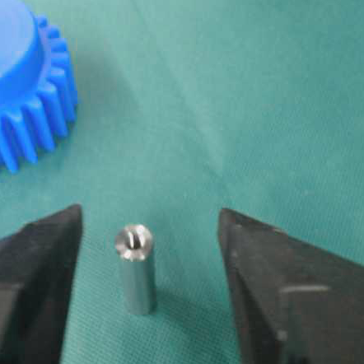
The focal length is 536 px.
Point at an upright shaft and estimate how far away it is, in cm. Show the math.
Pixel: (135, 268)
Opposite edges: (120, 270), (154, 269)
Apparent size = √((154 - 120)² + (270 - 269)²) = 34 px
True size ≈ 1.1 cm
Depth = focal length × true size / apparent size = 536 × 1.1 / 34 = 17.3 cm
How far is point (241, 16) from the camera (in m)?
0.280
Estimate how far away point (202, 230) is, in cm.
21.5
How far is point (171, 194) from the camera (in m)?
0.224
